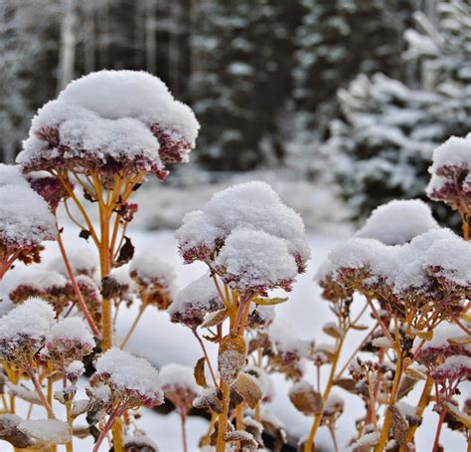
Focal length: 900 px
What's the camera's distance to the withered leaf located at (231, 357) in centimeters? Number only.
61.5

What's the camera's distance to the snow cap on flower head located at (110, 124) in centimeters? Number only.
68.0

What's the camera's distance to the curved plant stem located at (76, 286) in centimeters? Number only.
70.9

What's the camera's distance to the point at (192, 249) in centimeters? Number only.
62.6

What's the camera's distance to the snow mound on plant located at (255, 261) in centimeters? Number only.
58.6

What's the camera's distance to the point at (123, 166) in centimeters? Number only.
68.4

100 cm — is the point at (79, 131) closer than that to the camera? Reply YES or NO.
YES

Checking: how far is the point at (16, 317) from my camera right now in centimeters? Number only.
63.2

